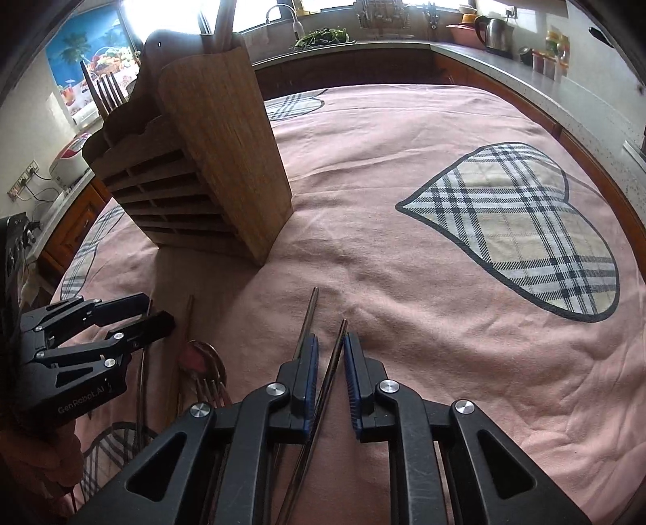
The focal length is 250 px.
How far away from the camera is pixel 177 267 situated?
184 mm

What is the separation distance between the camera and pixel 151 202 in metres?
0.14

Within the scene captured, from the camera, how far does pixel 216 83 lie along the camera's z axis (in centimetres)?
8.6

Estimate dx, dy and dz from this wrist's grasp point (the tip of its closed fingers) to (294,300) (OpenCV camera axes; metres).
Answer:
(-0.021, -0.023, 0.017)

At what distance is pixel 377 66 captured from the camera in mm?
825

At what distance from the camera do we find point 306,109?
33.2 cm

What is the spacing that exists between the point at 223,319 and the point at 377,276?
10.0 centimetres

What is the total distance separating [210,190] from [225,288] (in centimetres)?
7.2

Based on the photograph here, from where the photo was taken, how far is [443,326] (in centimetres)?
11.8

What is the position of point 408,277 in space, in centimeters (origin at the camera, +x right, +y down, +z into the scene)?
(4.7, 0.0, 13.9)

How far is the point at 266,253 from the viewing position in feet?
0.56

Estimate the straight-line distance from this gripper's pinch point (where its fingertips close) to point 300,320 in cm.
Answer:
2.2

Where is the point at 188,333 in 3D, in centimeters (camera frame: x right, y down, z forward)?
(-9.4, 3.8, 14.6)

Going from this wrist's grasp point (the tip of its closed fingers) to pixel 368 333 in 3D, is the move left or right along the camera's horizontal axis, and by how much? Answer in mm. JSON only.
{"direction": "right", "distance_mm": 20}

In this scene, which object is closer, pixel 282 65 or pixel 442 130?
pixel 442 130

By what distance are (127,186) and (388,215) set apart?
0.647 ft

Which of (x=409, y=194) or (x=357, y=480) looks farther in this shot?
(x=409, y=194)

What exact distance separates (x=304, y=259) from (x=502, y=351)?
132 millimetres

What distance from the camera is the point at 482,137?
8.25 inches

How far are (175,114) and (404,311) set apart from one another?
5.85 inches

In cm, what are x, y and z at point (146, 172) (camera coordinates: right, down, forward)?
(-11.1, -6.4, 11.2)

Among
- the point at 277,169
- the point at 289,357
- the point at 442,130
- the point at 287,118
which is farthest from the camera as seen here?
the point at 287,118

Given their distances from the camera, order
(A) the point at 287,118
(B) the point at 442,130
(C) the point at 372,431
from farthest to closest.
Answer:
(A) the point at 287,118 → (B) the point at 442,130 → (C) the point at 372,431

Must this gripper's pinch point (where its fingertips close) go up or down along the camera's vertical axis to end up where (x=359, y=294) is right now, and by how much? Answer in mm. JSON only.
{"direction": "up", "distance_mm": 27}

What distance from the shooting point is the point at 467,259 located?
0.449ft
